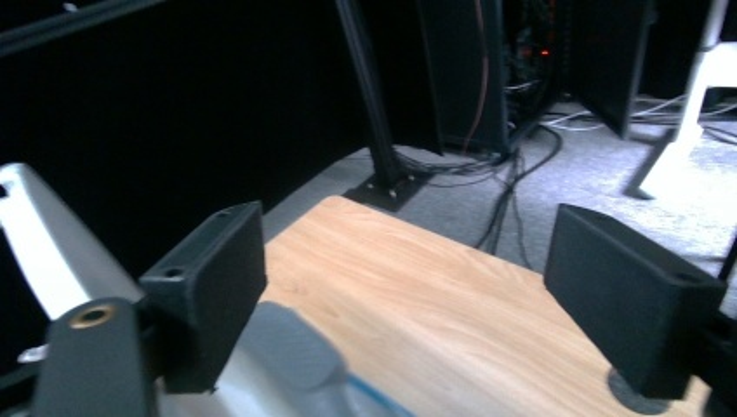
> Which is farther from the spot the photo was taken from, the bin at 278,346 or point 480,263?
Point 480,263.
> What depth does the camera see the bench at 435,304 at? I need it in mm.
Roughly 488 mm.
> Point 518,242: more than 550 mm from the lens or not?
Yes.
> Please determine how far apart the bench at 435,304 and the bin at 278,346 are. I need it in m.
Roughly 0.336 m.
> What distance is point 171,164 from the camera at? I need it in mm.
Roughly 1120 mm.
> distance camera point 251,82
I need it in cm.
Roughly 124.9 cm.
